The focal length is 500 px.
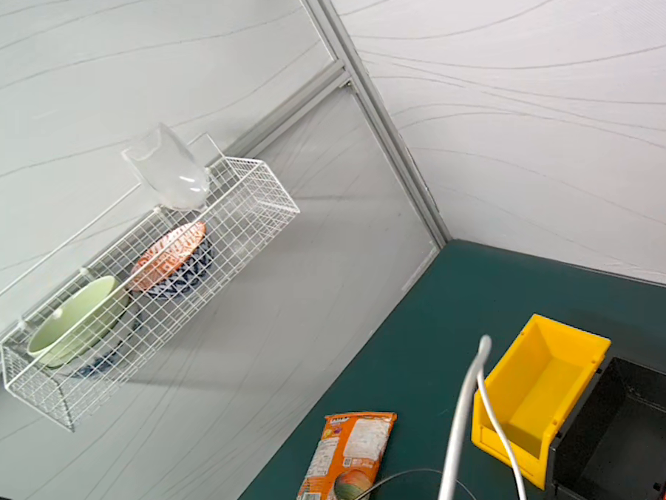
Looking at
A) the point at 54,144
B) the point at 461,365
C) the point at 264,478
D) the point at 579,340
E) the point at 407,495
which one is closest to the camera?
the point at 579,340

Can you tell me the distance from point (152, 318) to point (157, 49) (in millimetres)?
347

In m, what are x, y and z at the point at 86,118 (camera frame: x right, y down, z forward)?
(-0.309, -0.156, 0.728)

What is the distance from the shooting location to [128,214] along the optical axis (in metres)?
0.76

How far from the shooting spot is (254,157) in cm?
83.3

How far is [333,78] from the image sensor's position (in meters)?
0.88

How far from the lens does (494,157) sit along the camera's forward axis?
2.715 ft

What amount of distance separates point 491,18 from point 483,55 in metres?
0.06

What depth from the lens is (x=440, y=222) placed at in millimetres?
1056

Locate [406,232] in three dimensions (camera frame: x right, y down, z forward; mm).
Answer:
(159, -33, 1027)

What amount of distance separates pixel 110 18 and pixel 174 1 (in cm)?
8.6

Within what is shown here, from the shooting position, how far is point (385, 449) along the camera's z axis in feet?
2.45

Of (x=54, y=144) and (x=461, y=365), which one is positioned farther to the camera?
(x=461, y=365)

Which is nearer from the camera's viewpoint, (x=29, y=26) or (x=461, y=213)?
(x=29, y=26)

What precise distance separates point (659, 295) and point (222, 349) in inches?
27.47

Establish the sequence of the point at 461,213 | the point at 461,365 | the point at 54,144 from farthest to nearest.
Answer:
the point at 461,213, the point at 461,365, the point at 54,144

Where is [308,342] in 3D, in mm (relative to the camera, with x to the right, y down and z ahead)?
(-37, 163, 946)

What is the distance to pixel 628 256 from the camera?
71.3cm

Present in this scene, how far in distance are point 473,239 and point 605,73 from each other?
1.577ft

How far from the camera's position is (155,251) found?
72.1 cm

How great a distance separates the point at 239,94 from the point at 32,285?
1.218 ft

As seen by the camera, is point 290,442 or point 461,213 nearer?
point 290,442

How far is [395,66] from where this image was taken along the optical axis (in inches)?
34.88
